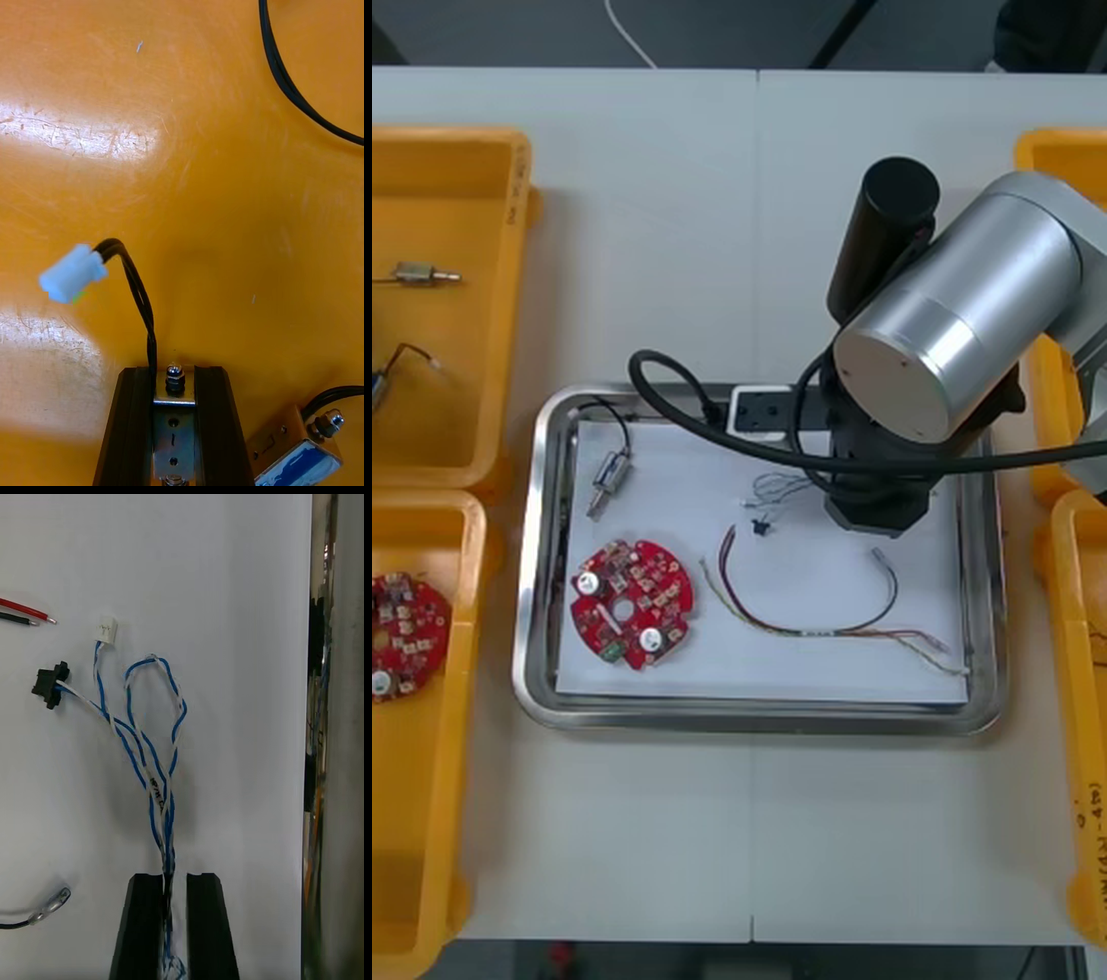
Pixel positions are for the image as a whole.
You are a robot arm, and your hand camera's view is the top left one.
Prompt: Is the point at (213,16) more distant from the camera than 10 cm?
Response: no

Prompt: Is the point at (336,461) more distant from the camera than 4 cm?
Response: yes

Prompt: Is the point at (293,120) more distant from the camera than 5 cm?
Response: yes

Prompt: Is the point at (189,317) more distant from the camera than 5 cm?
Response: yes

Prompt: Is the point at (167,346) more distant from the camera than 15 cm?
Response: no

Prompt: Is the point at (176,234) more distant from the camera than 4.2 cm?
Response: yes

Prompt: Tell me the distance from the camera to the point at (154,285).
Response: 9.6 cm

